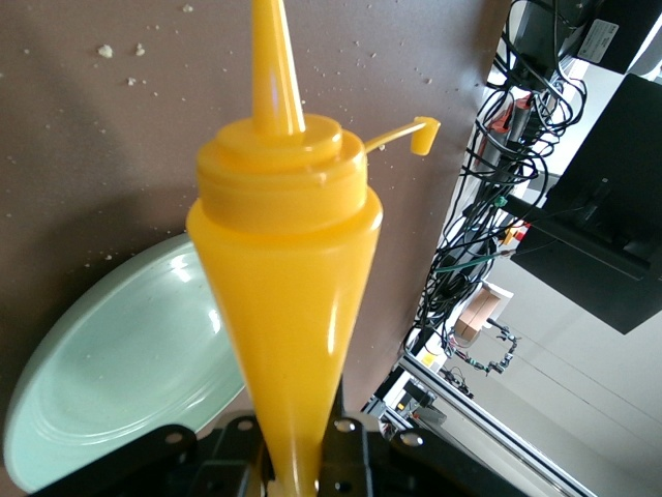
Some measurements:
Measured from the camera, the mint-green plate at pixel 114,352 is 235 mm away.
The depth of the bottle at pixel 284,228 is 80 mm.
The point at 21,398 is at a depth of 176 mm.
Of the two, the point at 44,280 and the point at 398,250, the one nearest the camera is the point at 44,280.
